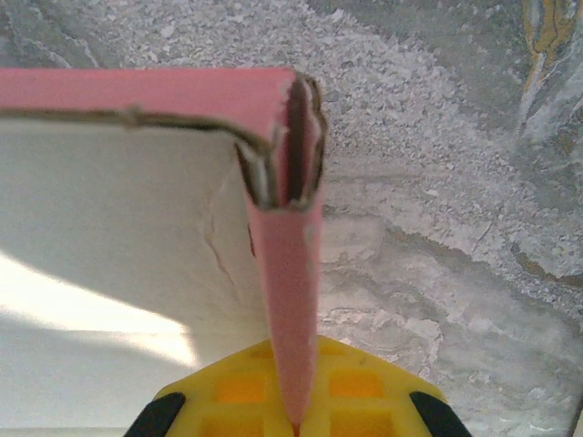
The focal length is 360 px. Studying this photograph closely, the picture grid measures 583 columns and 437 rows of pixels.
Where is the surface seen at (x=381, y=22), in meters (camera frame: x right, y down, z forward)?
(0.024, -0.054, 0.098)

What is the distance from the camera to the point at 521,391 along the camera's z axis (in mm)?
127

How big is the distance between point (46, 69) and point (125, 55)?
0.02m

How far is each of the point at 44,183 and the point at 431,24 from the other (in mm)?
118

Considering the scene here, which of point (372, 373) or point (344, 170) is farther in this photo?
point (344, 170)

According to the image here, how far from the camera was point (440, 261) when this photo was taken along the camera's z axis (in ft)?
0.38

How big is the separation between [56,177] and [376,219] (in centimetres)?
9.5

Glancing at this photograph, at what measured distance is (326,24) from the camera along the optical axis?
98mm

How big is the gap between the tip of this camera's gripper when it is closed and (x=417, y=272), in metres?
0.05

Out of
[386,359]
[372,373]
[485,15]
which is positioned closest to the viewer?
[372,373]

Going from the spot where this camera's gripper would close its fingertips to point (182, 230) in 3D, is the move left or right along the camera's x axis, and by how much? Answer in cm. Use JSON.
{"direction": "left", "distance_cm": 3.4}

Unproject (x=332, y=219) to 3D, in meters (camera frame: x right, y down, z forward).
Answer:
(0.012, 0.000, 0.111)

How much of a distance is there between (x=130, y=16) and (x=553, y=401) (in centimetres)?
18.8

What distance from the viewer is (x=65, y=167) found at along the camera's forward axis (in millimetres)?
99

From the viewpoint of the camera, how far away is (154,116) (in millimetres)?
90

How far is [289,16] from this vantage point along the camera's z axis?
9.7cm

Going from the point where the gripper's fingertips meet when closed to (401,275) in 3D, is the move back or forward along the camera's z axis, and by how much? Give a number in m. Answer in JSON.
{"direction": "forward", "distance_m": 0.023}

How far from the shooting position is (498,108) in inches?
4.07

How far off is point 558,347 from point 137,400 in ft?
0.50

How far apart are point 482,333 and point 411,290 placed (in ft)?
0.10

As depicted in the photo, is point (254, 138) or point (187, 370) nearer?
point (254, 138)

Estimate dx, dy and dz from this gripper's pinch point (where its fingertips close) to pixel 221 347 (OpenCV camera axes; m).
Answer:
(-0.025, 0.008, 0.027)

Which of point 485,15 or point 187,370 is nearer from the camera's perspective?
point 485,15

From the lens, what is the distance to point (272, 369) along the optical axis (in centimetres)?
7.3

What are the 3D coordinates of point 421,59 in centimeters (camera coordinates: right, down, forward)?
(3.6, -4.5, 10.0)

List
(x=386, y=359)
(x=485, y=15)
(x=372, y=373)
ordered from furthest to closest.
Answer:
(x=386, y=359), (x=485, y=15), (x=372, y=373)

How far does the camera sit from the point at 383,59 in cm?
10.0
